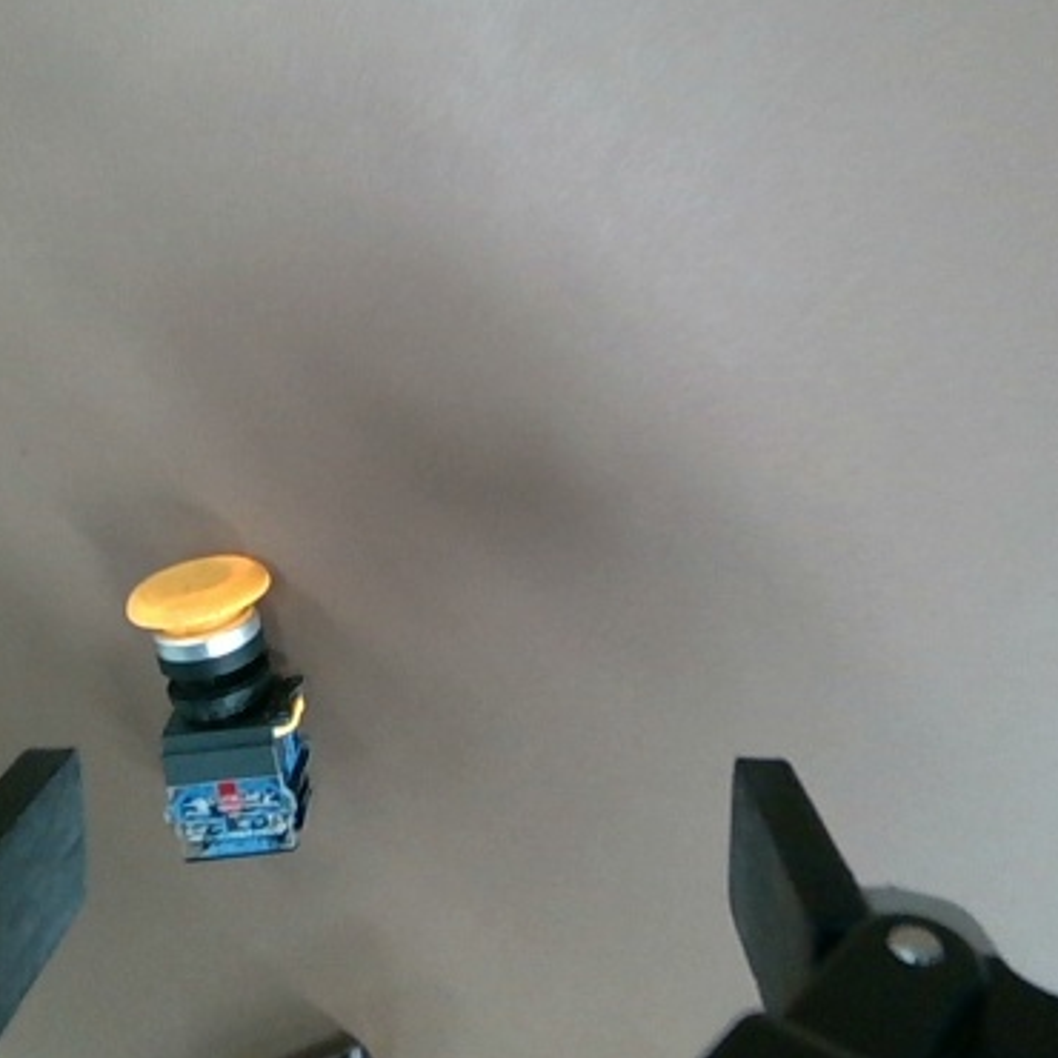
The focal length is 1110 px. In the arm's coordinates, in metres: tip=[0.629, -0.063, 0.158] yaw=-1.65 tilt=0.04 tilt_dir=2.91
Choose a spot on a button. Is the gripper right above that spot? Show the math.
Button: pixel (221, 701)
Spot straight below the gripper: (450, 506)
Gap right in the picture ~ -0.063 m
Gap up in the picture ~ -0.049 m
Picture right, in the arm's axes = (cos(yaw), sin(yaw)) = (cos(-1.65), sin(-1.65)) = (-0.079, -0.997)
Picture up, in the arm's axes = (-sin(yaw), cos(yaw)) = (0.997, -0.079)
Move = gap right * picture right + gap up * picture up = -0.063 * (-0.079, -0.997) + (-0.049) * (0.997, -0.079) = (-0.044, 0.067) m
Target = tip + move = (0.629, -0.063) + (-0.044, 0.067) = (0.585, 0.004) m
Length of the move = sqrt((-0.044)**2 + 0.067**2) = 0.080 m
Lined up (within 0.02 m)? 0.080 >= 0.02, so no
